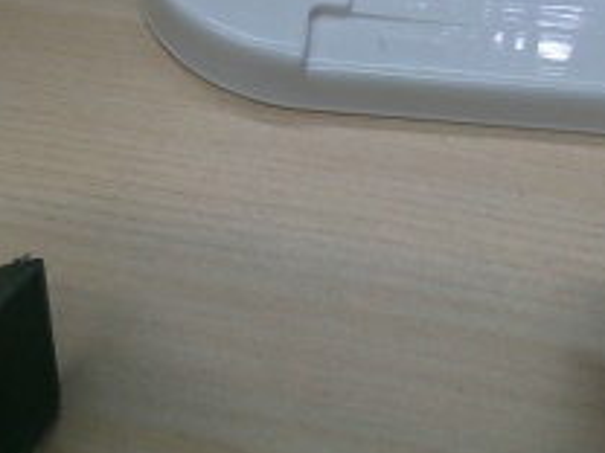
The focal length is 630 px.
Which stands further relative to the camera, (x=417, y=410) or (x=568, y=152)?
(x=568, y=152)

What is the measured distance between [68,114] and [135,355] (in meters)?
0.052

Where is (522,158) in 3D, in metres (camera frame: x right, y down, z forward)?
(0.041, -0.013, 0.120)

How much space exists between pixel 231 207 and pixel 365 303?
0.096 feet

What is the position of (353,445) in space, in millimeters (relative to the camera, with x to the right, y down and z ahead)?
(7, 33, 93)

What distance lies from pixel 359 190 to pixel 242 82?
3.1cm

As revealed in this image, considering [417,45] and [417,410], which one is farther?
[417,45]

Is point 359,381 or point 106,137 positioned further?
point 106,137

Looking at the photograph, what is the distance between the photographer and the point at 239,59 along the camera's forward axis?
0.118m

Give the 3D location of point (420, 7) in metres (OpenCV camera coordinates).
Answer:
(0.023, -0.043, 0.125)

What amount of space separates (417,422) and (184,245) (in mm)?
48

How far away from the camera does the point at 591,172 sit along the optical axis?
0.119 meters

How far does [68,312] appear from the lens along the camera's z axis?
4.03 inches

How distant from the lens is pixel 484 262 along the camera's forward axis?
10.9cm

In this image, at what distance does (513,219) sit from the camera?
0.371 feet

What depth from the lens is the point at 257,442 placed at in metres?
0.093

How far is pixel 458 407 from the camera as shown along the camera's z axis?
0.096 metres

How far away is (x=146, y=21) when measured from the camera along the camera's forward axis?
5.32 inches

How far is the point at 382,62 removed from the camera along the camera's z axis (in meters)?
0.117
